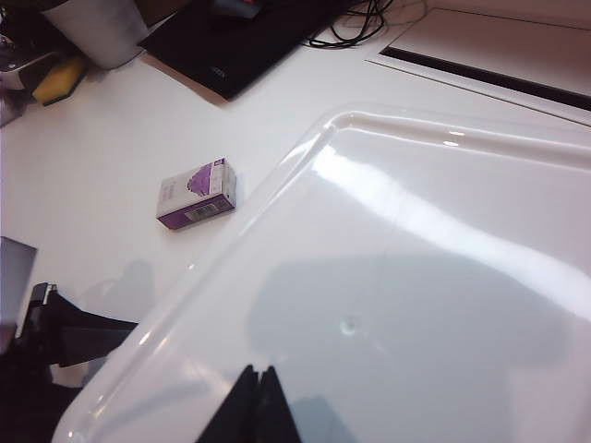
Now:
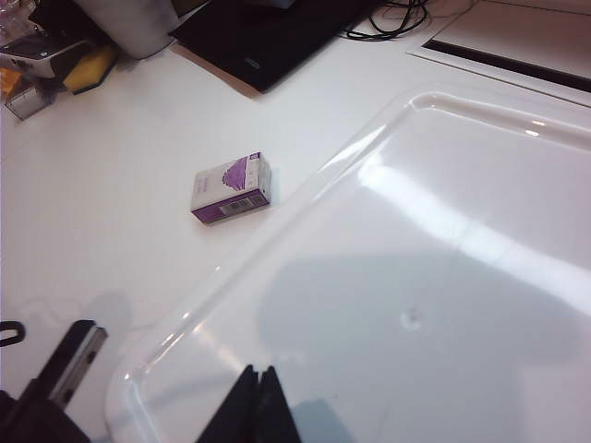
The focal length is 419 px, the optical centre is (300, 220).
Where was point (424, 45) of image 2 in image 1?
[381, 52]
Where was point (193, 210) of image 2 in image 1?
[159, 217]
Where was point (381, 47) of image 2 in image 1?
[341, 55]
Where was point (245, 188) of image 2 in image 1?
[209, 194]
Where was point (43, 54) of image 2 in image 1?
[12, 66]
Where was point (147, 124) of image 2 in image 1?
[115, 133]
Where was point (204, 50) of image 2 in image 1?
[172, 59]
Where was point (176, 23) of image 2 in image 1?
[146, 33]
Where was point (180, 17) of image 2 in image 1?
[149, 27]
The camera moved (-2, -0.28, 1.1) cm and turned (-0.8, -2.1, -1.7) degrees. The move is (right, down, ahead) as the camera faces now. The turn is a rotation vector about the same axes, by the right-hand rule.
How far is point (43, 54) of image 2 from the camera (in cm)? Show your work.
In image 1: (12, 66)
Lens distortion: small
With the camera's turn undone = (12, 66) rotated by (0.8, 2.1, 1.7) degrees = (37, 55)
Disparity in x = 37 - 43 = -6 px, too small to triangulate
Depth by eye ≈ 81.6 cm
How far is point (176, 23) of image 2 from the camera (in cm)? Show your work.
In image 1: (146, 33)
Lens distortion: small
With the camera's turn undone = (146, 33) rotated by (0.8, 2.1, 1.7) degrees = (168, 24)
Disparity in x = 168 - 176 = -8 px, too small to triangulate
Depth by eye ≈ 78.6 cm
